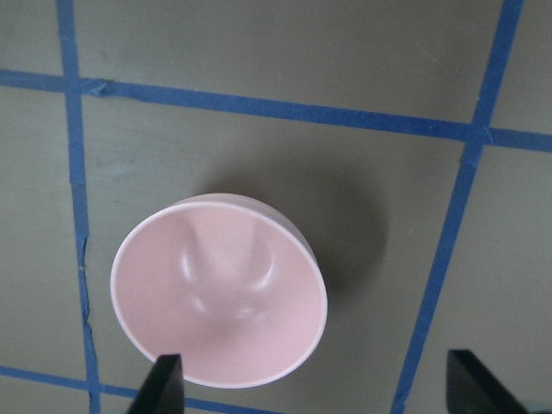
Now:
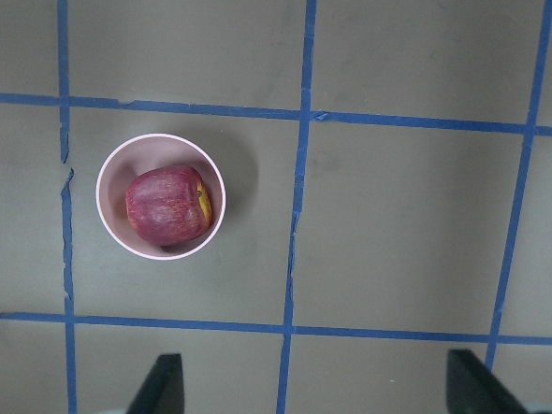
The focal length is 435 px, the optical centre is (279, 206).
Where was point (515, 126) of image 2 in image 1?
[448, 126]
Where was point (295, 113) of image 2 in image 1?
[55, 80]
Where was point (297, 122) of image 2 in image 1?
[60, 96]
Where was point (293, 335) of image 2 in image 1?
[102, 395]
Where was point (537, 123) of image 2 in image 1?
[492, 124]
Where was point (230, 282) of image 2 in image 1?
[6, 321]
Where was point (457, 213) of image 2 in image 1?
[337, 263]
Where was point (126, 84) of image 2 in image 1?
out of view
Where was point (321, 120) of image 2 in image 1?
[100, 94]
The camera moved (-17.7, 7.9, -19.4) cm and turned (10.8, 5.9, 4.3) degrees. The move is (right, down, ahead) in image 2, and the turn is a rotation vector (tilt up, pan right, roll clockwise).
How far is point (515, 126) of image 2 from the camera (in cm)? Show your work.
In image 1: (448, 126)
Lens distortion: small
Corrected for the turn = (448, 126) rotated by (-10.8, -5.9, -4.3) degrees = (393, 200)
Disparity in x = 393 − 515 = -122 px
Pixels from centre = 393 − 279 = 114 px
Depth = (focal length × move right − pixels from centre × move ahead) / disparity = (435 × (-17.7) − 114 × (-19.4)) / (-122) = (-7699.5 − (-2211.6)) / (-122) = -5487.9 / (-122) = 45.0 cm
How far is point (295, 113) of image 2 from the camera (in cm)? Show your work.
In image 1: (55, 80)
Lens distortion: small
Corrected for the turn = (55, 80) rotated by (-10.8, -5.9, -4.3) degrees = (-2, 179)
Disparity in x = -2 − 295 = -297 px
Pixels from centre = -2 − 279 = -281 px
Depth = (focal length × move right − pixels from centre × move ahead) / disparity = (435 × (-17.7) − (-281) × (-19.4)) / (-297) = (-7699.5 − 5451.4) / (-297) = -13150.9 / (-297) = 44.3 cm
